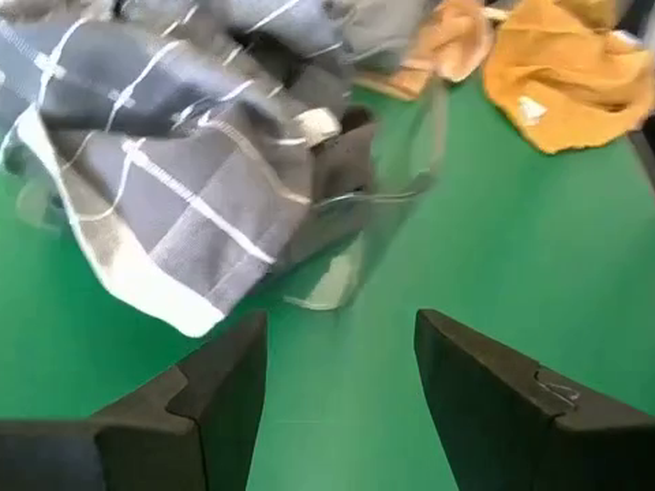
Input: gap between jaw tips and the grey-and-white checked towel located at (169, 100)?
Output: 12.6 cm.
